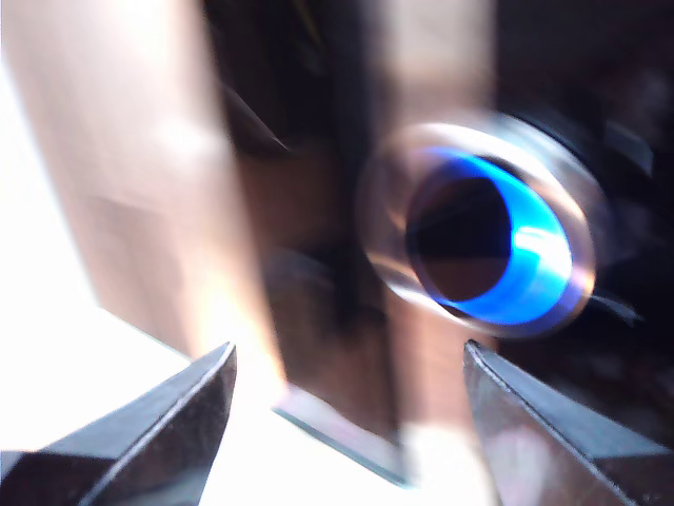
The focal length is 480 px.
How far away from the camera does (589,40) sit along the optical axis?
9.4cm

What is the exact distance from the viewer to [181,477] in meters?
0.10

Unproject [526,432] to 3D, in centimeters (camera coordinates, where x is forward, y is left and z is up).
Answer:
(9.6, -3.7, -3.6)

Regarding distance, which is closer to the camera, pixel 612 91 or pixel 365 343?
pixel 612 91

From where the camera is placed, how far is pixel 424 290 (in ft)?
0.42

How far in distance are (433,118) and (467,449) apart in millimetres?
113

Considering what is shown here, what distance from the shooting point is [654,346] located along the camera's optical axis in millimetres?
114

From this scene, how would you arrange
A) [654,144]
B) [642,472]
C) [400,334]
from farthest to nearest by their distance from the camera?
[400,334]
[654,144]
[642,472]

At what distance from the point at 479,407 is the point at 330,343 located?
0.257 feet

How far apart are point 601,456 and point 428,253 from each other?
0.197ft

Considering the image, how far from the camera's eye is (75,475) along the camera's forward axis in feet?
0.21

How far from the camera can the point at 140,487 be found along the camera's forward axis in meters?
0.08

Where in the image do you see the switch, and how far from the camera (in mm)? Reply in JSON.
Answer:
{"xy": [537, 248], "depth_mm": 106}

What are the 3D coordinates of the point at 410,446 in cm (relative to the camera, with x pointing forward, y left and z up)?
(18.8, -2.6, -7.6)

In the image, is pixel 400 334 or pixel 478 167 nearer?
pixel 478 167

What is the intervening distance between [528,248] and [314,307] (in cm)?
9.2

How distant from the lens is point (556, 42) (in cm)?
9.8

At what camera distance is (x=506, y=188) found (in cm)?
10.4
